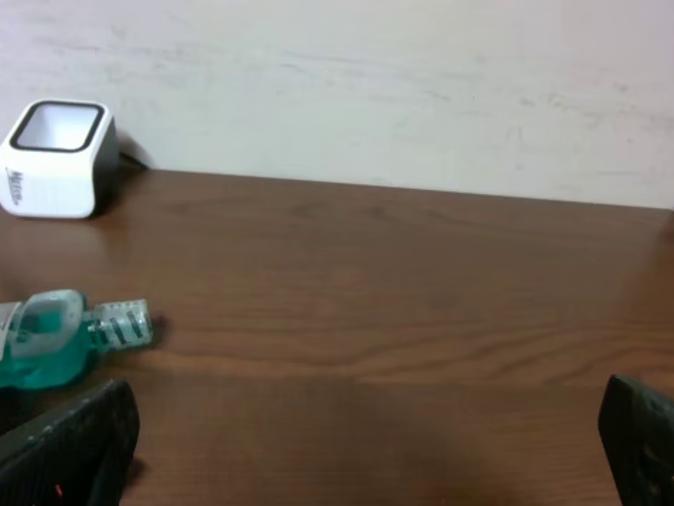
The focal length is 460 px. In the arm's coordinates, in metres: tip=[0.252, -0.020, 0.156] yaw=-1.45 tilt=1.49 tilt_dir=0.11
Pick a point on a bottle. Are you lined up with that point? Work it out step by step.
Bottle: pixel (24, 346)
Where the gripper would land, going straight down: below the picture
Gap right in the picture ≈ -0.186 m
Gap up in the picture ≈ 0.136 m
Picture right, in the arm's axes = (cos(yaw), sin(yaw)) = (cos(-1.45), sin(-1.45)) = (0.121, -0.993)
Picture up, in the arm's axes = (-sin(yaw), cos(yaw)) = (0.993, 0.121)
Move = gap right · picture right + gap up · picture up = -0.186 · (0.121, -0.993) + 0.136 · (0.993, 0.121) = (0.113, 0.201) m
New position = tip + move = (0.252, -0.020) + (0.113, 0.201) = (0.365, 0.181) m
Distance to move = √(0.113² + 0.201²) = 0.231 m
Lined up (within 0.02 m)? 0.231 ≥ 0.02, so no
